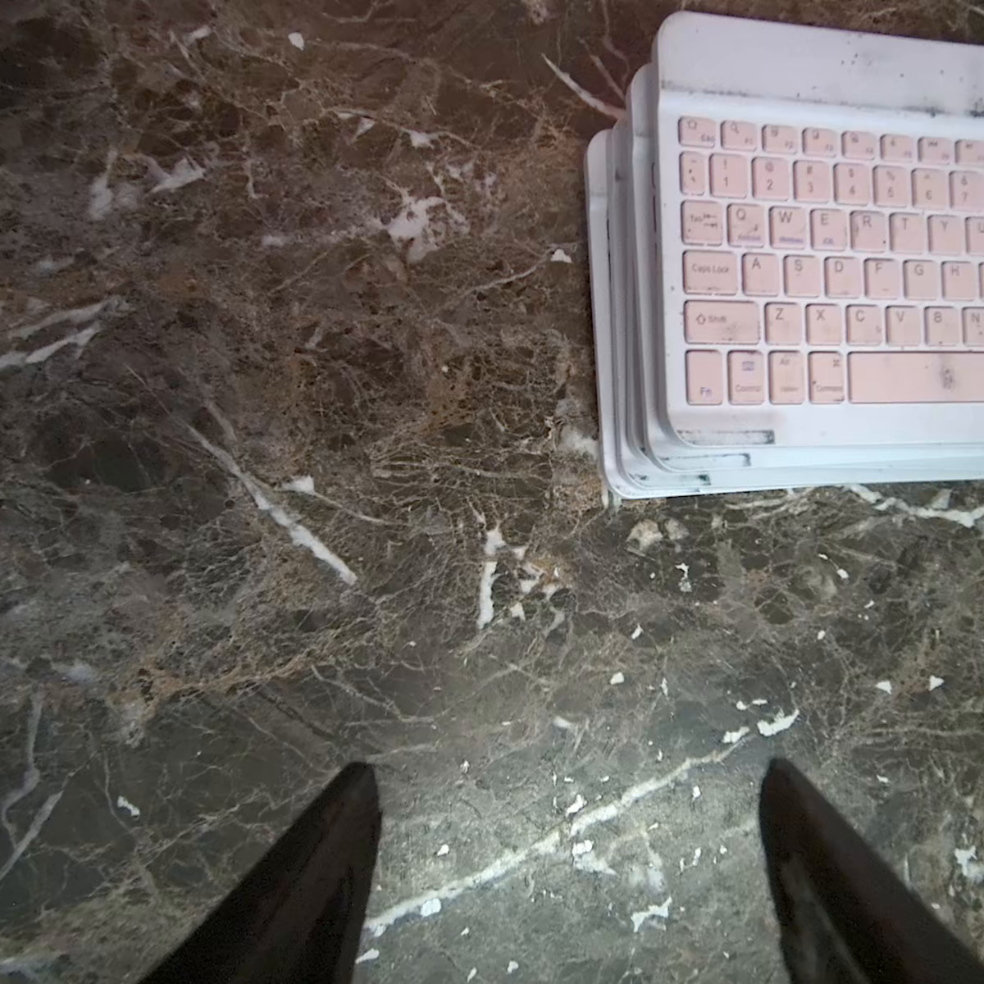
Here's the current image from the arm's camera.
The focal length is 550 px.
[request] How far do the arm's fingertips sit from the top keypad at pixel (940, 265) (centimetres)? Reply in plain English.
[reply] The top keypad at pixel (940, 265) sits 24.8 cm from the gripper's fingertips.
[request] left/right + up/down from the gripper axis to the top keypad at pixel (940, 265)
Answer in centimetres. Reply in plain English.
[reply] To center the top keypad at pixel (940, 265) on the tool axis, the gripper moves 15.8 cm to the right and 5.8 cm up.
